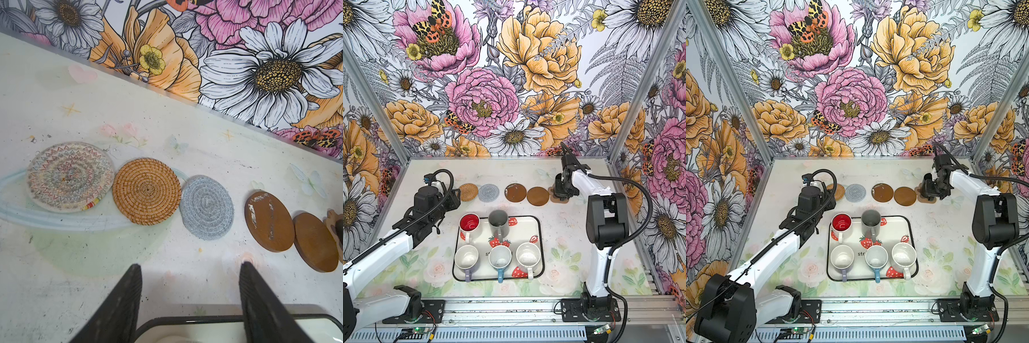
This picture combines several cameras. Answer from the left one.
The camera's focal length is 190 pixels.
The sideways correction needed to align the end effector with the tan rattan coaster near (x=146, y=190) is 6.9 cm left.
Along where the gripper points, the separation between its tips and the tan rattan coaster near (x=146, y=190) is 19.7 cm.
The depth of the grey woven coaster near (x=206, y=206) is 33.4 cm.
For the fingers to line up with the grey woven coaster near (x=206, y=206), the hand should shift 2.8 cm right.
